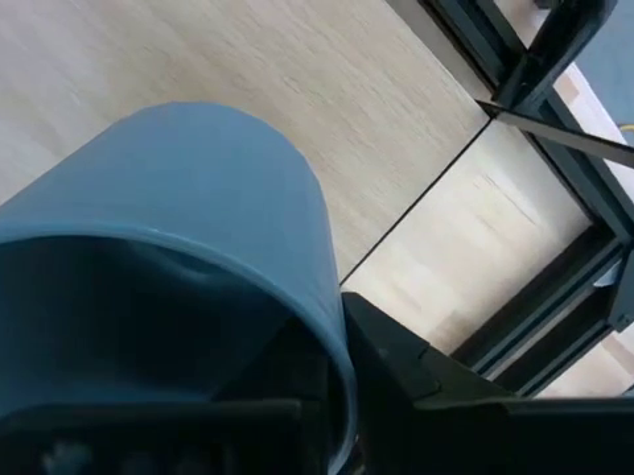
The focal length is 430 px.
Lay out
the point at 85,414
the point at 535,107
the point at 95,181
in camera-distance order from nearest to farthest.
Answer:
the point at 85,414, the point at 95,181, the point at 535,107

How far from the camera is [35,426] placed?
1.30 inches

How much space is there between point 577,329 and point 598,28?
8.57 inches

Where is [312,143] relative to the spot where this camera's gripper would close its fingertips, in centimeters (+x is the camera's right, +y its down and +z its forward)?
(-0.9, -5.9, 7.6)

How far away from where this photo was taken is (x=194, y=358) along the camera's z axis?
14.0cm

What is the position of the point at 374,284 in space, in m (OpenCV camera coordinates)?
(0.037, 0.031, 0.283)

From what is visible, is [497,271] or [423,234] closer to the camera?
[423,234]

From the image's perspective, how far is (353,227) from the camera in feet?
0.69

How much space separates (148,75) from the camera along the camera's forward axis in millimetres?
160

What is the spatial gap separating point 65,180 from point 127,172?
0.45 inches

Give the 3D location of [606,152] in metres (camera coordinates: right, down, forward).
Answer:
(0.095, -0.028, 0.142)

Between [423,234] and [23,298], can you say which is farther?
[423,234]

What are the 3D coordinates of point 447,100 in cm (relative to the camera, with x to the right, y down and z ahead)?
(5.8, -6.1, 19.3)

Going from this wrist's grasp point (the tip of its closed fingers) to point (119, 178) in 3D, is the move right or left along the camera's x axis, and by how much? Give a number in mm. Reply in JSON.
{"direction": "left", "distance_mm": 44}

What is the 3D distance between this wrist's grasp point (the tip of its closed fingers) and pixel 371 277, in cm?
17.4

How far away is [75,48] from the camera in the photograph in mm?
150

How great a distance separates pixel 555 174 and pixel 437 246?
8.6 centimetres

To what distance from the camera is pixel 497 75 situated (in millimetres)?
222

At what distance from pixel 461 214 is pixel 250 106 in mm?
160

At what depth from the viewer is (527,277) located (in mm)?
311

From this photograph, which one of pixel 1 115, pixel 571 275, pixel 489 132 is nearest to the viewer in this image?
pixel 1 115

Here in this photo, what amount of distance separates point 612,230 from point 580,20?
5.72 inches

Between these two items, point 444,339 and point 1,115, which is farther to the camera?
point 444,339

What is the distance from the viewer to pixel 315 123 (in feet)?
0.60

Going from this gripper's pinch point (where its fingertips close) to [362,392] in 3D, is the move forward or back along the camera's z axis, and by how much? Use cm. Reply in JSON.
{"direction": "back", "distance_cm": 2.4}

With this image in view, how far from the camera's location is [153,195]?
0.08 meters

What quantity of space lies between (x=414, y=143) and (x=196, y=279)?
4.48 inches
